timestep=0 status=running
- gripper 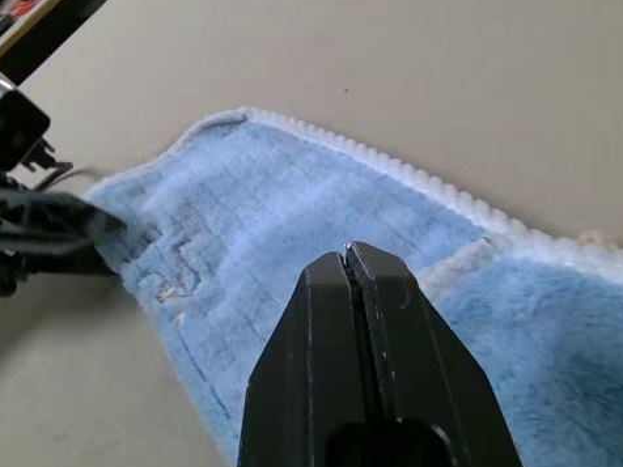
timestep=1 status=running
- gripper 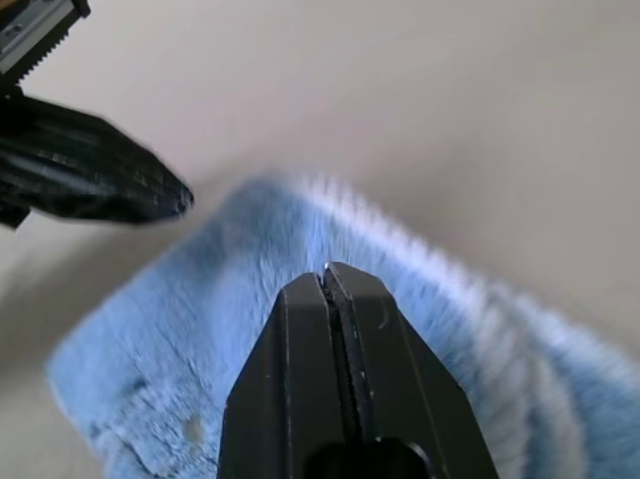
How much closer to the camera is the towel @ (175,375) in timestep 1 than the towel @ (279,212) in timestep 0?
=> 5.8 centimetres
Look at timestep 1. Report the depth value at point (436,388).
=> Approximately 6.5 centimetres
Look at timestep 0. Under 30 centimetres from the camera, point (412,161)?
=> Yes
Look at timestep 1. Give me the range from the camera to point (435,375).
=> Approximately 6.7 centimetres
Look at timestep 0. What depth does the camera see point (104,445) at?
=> Approximately 19.2 centimetres
